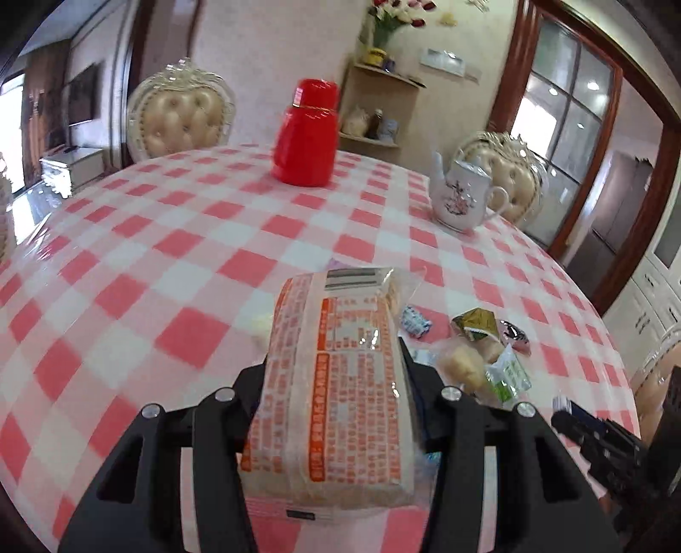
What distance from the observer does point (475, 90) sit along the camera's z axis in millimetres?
964

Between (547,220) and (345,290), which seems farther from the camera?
(547,220)

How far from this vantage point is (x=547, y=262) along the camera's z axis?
56.0 centimetres

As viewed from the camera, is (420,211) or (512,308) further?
(420,211)

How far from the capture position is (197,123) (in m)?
0.881

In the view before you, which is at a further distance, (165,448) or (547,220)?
(547,220)

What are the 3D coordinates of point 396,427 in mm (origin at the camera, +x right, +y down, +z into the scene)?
(17, 44, 67)

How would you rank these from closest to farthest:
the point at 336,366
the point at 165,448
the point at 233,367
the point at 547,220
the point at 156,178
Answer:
the point at 165,448 → the point at 336,366 → the point at 233,367 → the point at 156,178 → the point at 547,220

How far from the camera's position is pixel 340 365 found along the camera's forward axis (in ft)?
0.279

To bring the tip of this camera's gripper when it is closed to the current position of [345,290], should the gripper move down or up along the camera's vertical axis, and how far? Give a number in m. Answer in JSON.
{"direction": "up", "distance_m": 0.030}

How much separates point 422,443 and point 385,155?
139.5 cm

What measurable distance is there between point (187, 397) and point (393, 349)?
165 millimetres

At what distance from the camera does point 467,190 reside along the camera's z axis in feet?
1.526

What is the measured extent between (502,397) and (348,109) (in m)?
1.276

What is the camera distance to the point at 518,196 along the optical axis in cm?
102.5

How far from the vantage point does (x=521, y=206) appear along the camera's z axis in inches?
40.63

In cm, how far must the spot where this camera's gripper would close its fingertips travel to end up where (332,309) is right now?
3.3

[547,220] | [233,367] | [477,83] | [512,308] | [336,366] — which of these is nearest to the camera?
[336,366]

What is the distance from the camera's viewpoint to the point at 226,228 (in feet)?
1.135

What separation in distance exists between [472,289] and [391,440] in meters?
0.355

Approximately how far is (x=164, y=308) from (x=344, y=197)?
1.331 ft

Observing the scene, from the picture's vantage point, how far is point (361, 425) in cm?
6.8

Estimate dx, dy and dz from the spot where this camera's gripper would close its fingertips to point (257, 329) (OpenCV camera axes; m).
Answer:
(-0.075, 0.011, 0.099)

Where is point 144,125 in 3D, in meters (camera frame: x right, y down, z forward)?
(-0.788, -0.622, 0.693)

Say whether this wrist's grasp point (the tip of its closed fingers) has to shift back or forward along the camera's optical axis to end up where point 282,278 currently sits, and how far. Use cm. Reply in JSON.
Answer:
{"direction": "forward", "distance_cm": 16.0}

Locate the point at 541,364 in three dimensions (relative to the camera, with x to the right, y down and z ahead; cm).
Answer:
(27.4, 11.5, 26.4)

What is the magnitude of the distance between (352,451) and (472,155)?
142.2 centimetres
